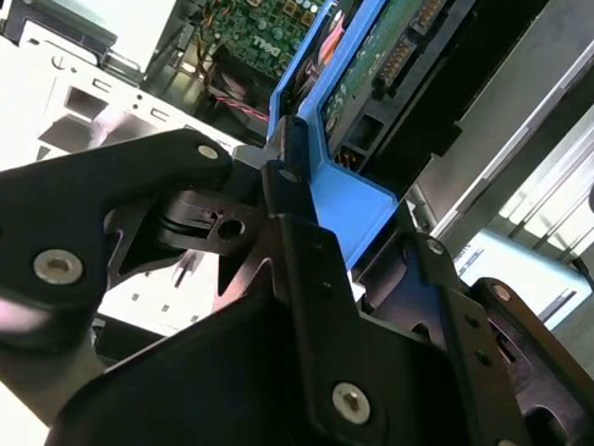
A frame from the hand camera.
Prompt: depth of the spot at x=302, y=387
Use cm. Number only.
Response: 6.6

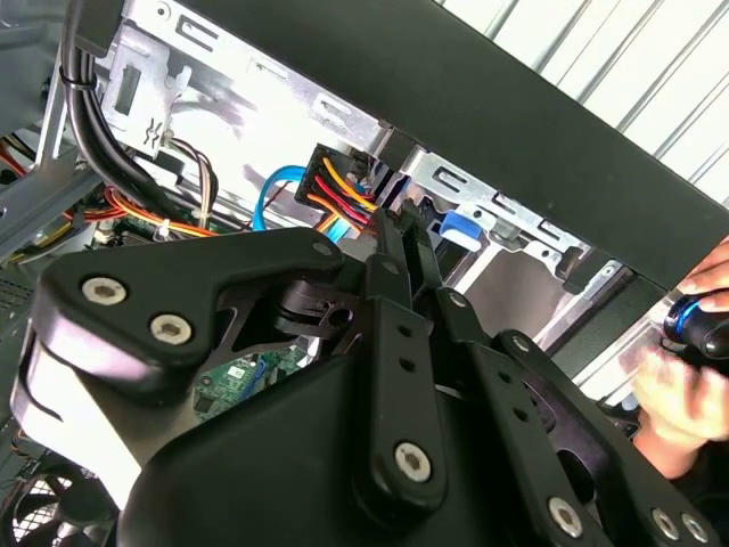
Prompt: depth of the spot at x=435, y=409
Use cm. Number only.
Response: 7.6

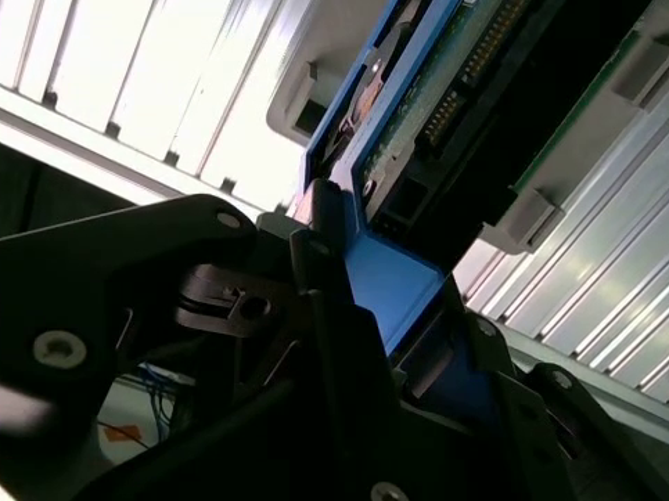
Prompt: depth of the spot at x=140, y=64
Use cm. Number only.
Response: 33.6

